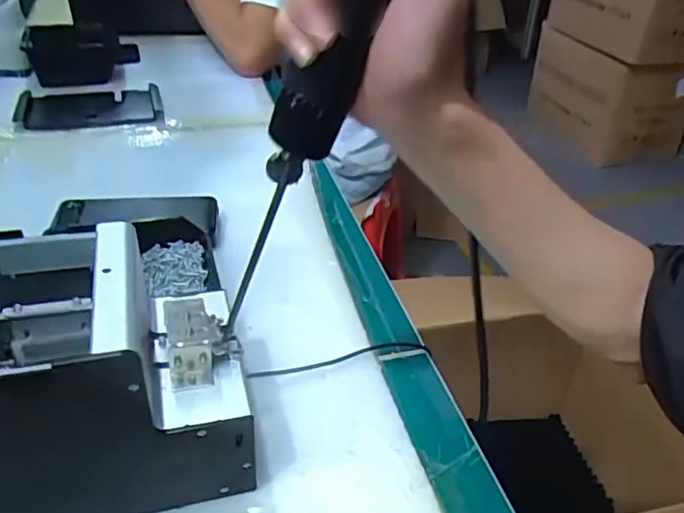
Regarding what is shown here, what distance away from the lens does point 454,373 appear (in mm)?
1095

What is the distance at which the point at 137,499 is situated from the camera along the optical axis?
37.0cm

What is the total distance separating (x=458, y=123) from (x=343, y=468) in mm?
253

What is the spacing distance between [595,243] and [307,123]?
189mm

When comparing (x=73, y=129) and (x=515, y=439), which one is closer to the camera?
(x=73, y=129)

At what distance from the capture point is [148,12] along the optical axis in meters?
1.159

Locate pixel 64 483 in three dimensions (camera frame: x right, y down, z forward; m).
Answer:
(-0.158, 0.130, 0.344)

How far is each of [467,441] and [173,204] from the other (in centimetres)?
39.6

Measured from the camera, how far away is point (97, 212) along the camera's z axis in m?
0.633

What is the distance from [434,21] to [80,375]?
233 millimetres

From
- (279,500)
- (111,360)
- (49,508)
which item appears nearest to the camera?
(111,360)

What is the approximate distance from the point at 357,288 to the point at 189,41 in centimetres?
76.1

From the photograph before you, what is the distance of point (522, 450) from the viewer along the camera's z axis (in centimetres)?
112.4

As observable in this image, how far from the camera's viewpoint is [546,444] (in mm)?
1148

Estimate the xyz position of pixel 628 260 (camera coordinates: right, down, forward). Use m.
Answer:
(0.176, 0.003, 0.362)

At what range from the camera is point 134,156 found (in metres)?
0.800

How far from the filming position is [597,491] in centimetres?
107.6

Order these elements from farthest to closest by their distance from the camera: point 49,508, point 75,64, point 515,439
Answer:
point 515,439, point 75,64, point 49,508

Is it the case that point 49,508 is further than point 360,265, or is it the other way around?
point 360,265

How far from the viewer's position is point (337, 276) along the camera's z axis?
0.594m

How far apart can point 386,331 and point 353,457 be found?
13.5 centimetres

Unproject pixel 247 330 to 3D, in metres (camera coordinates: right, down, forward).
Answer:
(-0.080, 0.064, 0.517)

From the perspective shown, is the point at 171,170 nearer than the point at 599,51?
Yes
